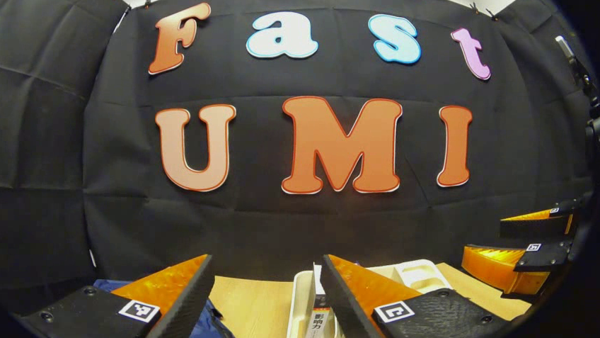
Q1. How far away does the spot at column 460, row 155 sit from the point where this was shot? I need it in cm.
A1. Approx. 51.2 cm.

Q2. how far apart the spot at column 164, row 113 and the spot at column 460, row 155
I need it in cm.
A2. Approx. 82.3 cm.

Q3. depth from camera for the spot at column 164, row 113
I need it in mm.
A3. Approx. 515 mm.

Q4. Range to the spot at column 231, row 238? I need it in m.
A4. Approx. 0.566 m.

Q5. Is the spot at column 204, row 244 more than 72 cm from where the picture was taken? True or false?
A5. False.

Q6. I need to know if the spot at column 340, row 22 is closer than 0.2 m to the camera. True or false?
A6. False.

